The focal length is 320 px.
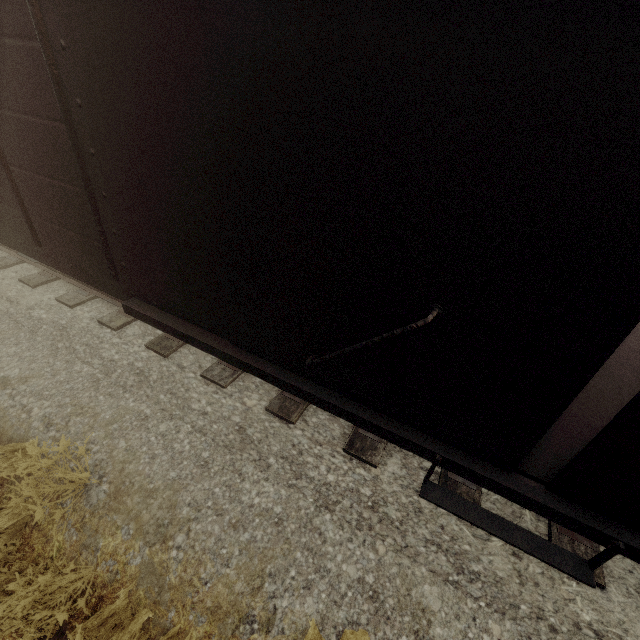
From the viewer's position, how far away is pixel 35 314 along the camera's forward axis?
5000 millimetres

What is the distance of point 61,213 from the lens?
3.25 m

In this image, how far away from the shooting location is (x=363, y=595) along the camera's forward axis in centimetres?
267

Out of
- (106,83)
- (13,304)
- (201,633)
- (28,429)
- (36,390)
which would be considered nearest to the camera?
(106,83)

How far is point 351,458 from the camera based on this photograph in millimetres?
3502

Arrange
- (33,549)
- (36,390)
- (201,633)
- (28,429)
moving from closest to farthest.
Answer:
(201,633)
(33,549)
(28,429)
(36,390)

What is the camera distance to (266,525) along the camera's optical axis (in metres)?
3.02

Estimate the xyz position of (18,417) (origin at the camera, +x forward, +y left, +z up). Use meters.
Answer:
(3.71, 3.49, -1.13)

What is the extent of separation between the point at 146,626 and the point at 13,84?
4.63 metres

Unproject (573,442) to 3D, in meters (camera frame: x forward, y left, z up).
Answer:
(2.44, -1.93, -0.93)

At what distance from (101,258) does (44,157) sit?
0.97 m

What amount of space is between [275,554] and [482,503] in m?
2.10

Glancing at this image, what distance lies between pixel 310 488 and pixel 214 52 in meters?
3.58

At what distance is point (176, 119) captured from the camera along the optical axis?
2.08 meters

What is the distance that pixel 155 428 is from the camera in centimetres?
372

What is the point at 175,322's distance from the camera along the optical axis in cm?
312

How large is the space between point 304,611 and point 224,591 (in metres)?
0.69

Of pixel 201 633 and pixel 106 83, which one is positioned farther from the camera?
pixel 201 633

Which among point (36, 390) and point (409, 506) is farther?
point (36, 390)

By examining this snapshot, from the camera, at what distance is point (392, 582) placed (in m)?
2.77

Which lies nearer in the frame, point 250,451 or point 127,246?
point 127,246

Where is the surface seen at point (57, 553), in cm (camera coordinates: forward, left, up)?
(304, 249, -222)

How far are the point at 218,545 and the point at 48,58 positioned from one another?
4073 mm
